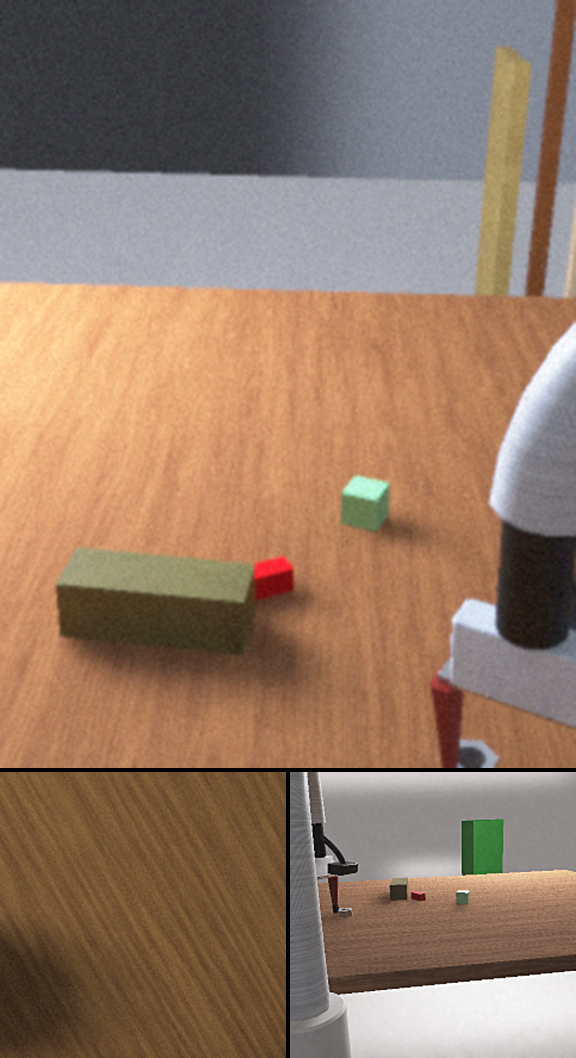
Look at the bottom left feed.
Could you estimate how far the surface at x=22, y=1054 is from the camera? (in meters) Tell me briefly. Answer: The distance from the camera to the surface at x=22, y=1054 is 0.113 m.
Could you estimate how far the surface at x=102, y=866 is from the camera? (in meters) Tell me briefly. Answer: The distance from the camera to the surface at x=102, y=866 is 0.112 m.
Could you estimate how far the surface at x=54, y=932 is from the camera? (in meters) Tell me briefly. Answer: The distance from the camera to the surface at x=54, y=932 is 0.111 m.
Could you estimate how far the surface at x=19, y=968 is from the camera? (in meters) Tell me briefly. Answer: The distance from the camera to the surface at x=19, y=968 is 0.110 m.
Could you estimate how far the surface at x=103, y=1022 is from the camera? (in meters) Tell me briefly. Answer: The distance from the camera to the surface at x=103, y=1022 is 0.117 m.
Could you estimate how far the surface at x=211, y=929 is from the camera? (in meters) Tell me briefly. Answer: The distance from the camera to the surface at x=211, y=929 is 0.120 m.
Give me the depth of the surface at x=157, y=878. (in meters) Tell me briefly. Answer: Looking through the camera, the surface at x=157, y=878 is about 0.115 m away.
